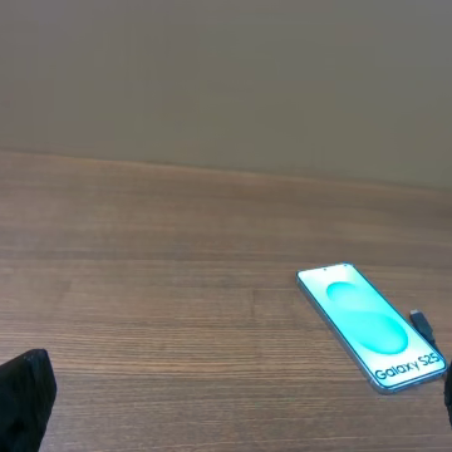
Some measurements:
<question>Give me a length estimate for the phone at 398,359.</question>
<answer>144 mm</answer>
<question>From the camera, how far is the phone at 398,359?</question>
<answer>325 mm</answer>
